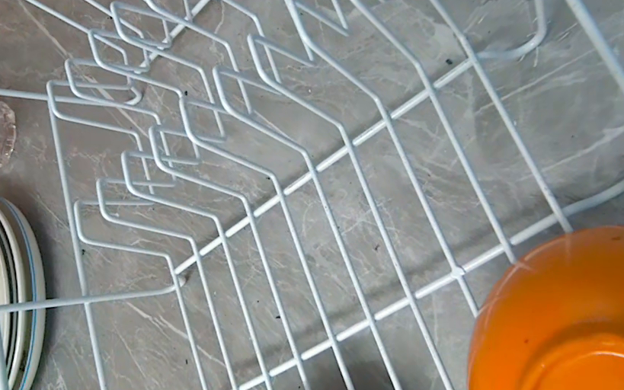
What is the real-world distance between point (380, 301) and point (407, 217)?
4.6 centimetres

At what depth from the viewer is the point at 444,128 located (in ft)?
0.866

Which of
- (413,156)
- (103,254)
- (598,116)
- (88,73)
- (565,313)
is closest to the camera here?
(565,313)

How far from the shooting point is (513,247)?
23.5 centimetres

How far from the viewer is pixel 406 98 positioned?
27.9cm

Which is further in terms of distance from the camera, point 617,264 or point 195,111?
point 195,111

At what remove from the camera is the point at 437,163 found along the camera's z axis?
265mm

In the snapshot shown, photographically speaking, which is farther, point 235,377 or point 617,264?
point 235,377

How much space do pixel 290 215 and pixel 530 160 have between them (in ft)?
0.439

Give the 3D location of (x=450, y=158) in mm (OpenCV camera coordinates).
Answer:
(72, -18, 261)

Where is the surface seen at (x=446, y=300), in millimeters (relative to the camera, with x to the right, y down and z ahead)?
(69, 50, 258)

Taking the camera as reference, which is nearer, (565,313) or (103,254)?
(565,313)

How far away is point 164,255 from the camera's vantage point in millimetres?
370

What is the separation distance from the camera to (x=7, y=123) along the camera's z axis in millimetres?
547

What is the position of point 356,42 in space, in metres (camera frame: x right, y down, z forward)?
(0.027, -0.085, 0.302)

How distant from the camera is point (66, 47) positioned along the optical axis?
1.615 ft

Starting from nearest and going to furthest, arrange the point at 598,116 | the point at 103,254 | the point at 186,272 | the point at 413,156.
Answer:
1. the point at 598,116
2. the point at 413,156
3. the point at 186,272
4. the point at 103,254

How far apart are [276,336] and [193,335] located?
0.069 meters

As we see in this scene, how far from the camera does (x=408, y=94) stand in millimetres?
279

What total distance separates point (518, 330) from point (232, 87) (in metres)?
0.255

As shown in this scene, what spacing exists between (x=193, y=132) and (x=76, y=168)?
0.155m

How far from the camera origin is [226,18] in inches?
14.53

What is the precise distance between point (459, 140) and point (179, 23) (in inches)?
9.24
